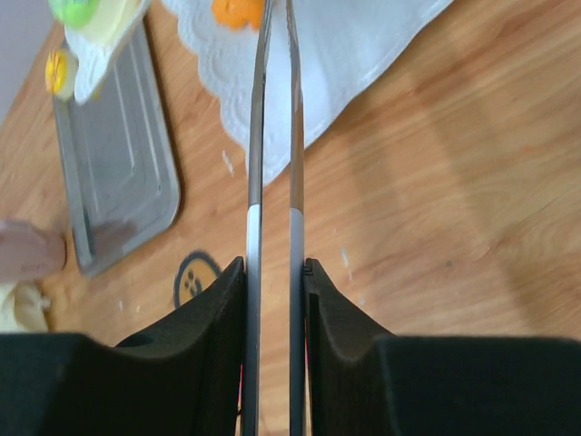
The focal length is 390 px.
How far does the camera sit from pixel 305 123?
0.906 ft

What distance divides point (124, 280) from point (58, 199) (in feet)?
0.777

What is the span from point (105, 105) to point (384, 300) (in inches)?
17.11

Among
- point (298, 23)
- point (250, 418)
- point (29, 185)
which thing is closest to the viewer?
point (250, 418)

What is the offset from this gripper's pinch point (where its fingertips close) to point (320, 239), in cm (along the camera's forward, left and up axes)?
(13.3, -2.7, 0.3)

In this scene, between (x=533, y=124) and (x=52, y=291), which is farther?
(x=52, y=291)

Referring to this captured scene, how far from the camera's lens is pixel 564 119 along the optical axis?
0.188 meters

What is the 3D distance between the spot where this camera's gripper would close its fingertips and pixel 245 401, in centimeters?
4.9

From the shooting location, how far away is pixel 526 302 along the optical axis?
198 mm

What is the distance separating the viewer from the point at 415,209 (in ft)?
0.777

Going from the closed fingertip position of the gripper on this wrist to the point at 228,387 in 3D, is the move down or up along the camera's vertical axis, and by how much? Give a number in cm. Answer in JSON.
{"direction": "down", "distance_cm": 2.4}

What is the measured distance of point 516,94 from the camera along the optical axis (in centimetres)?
20.1

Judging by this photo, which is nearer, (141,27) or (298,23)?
(298,23)

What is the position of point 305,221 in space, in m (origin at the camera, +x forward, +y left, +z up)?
(0.292, -0.011, -0.002)

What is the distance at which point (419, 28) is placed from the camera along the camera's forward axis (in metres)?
0.214

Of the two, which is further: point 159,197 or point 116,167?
point 116,167

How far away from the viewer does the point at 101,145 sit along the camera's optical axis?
50.8 cm

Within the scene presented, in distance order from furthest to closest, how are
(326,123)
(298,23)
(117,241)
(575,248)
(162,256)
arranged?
(117,241)
(162,256)
(298,23)
(326,123)
(575,248)

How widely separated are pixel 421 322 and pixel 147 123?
13.95 inches

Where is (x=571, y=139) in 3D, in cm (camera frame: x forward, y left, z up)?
(18.6, -13.6, 3.8)

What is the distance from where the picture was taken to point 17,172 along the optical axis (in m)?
0.743

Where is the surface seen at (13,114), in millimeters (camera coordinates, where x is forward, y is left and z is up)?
(766, 546, 203)

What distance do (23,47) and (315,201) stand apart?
0.661m

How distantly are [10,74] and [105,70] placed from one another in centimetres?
67.7

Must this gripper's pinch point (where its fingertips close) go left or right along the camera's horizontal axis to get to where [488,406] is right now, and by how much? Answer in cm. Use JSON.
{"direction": "right", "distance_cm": 2.0}

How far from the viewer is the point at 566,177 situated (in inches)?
7.36

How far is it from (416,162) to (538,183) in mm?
67
